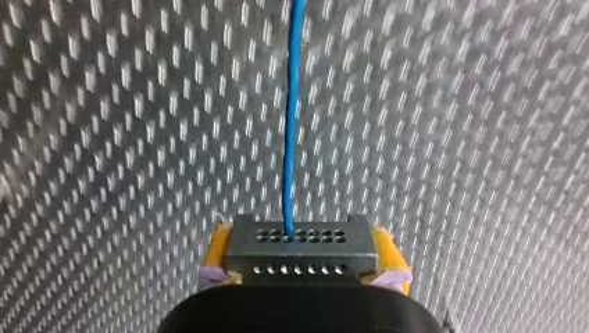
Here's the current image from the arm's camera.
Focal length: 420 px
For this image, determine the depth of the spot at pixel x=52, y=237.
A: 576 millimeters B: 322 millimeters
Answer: B
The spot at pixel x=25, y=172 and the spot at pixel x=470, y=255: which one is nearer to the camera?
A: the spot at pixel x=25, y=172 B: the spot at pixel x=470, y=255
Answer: A
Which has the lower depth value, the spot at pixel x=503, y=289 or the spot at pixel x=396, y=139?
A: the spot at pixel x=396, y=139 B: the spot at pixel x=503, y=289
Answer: A
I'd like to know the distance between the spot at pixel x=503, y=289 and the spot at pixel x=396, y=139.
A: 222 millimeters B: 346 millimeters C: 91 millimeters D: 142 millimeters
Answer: A
